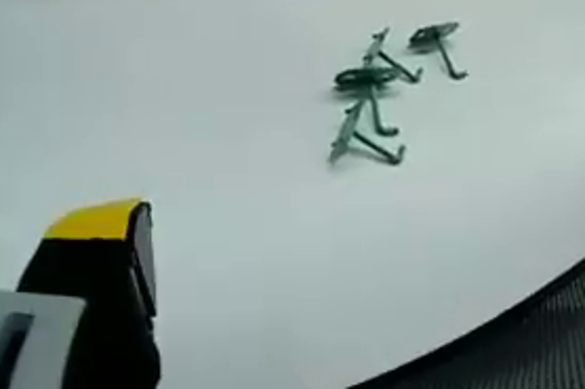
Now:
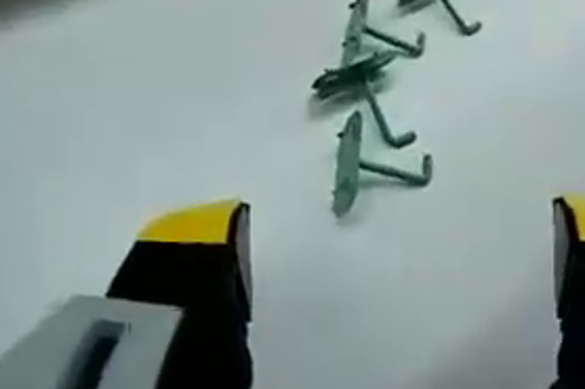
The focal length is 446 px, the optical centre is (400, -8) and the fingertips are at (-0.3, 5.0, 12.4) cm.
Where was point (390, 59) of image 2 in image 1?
[394, 78]
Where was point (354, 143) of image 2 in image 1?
[353, 120]
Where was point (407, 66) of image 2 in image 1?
[405, 87]
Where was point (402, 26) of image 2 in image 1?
[408, 60]
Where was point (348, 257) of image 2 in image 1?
[330, 194]
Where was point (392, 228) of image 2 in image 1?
[368, 186]
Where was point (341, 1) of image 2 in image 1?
[367, 32]
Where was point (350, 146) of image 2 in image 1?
[350, 120]
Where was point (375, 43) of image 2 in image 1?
[385, 64]
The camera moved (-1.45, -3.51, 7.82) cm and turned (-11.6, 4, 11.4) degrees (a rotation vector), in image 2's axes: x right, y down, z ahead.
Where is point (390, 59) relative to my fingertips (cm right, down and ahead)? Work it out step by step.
Same point in image 1: (394, 78)
Lens distortion: small
Corrected for the turn = (394, 78) rotated by (11.6, -4, -11.4) degrees = (371, -10)
Shift in y = -10 − 59 = -69 px
Pixels from centre = -10 − (-8) = -2 px
Depth = (focal length × move down − pixels from centre × move ahead) ÷ shift = (446 × (-3.51) − (-2) × 7.82) ÷ (-69) = (-1565.46 − (-15.64)) ÷ (-69) = -1549.82 ÷ (-69) = 22.5 cm
Right of the camera = (x − centre x) × depth ÷ focal length = (390 − 400) × 22.5 ÷ 446 = -0.5 cm
Down from the camera = (y − centre y) × depth ÷ focal length = (59 − (-8)) × 22.5 ÷ 446 = 3.4 cm
From the fingertips = (right, down, depth) − fingertips = (-0.5, 3.4, 22.5) − (-0.3, 5.0, 12.4) = (-0.2, -1.6, 10.1) cm
Between the fingers? no
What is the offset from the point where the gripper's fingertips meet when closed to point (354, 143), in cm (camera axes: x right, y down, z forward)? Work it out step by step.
Same point in image 1: (353, 120)
Lens distortion: small
Corrected for the turn = (353, 120) rotated by (11.6, -4, -11.4) degrees = (340, 37)
Shift in y = 37 − 143 = -106 px
Pixels from centre = 37 − (-8) = 45 px
Depth = (focal length × move down − pixels from centre × move ahead) ÷ shift = (446 × (-3.51) − 45 × 7.82) ÷ (-106) = (-1565.46 − 351.9) ÷ (-106) = -1917.36 ÷ (-106) = 18.1 cm
Right of the camera ≈ -2.0 cm
Down from the camera ≈ 6.4 cm
From the fingertips = (right, down, depth) − fingertips = (-2.0, 6.4, 18.1) − (-0.3, 5.0, 12.4) = (-1.7, 1.4, 5.7) cm
Between the fingers? no
